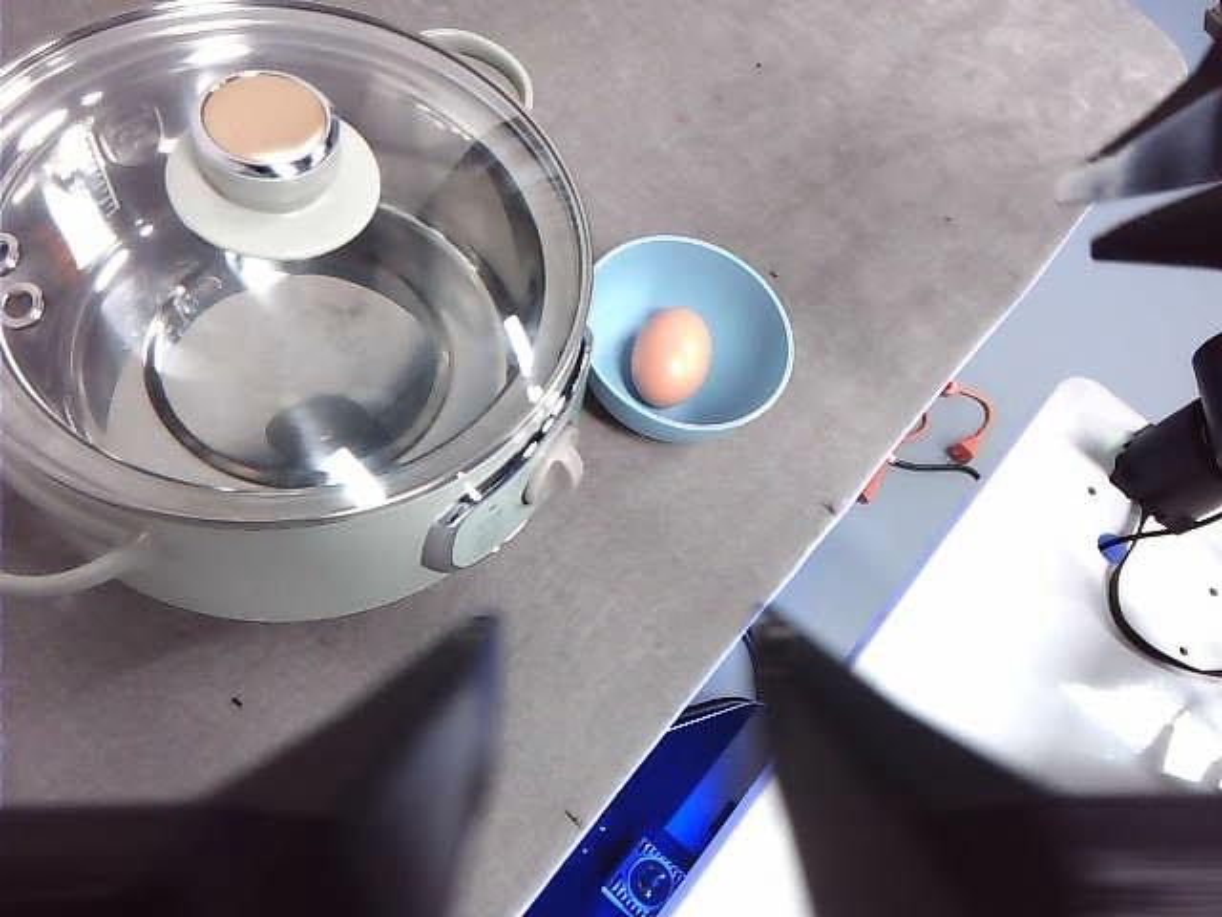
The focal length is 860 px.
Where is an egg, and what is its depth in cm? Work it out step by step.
Location: (673, 352)
Edge pixels: (672, 308), (672, 404)
Size in the image = 404 - 308 = 96 px
Actual size ≈ 5.4 cm
Depth = focal length × actual size / size in the image = 860 × 5.4 / 96 = 48.4 cm
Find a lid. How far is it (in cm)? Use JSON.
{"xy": [340, 335], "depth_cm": 43.0}
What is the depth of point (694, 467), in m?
0.484
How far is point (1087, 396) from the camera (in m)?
0.559
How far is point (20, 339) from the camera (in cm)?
31.4
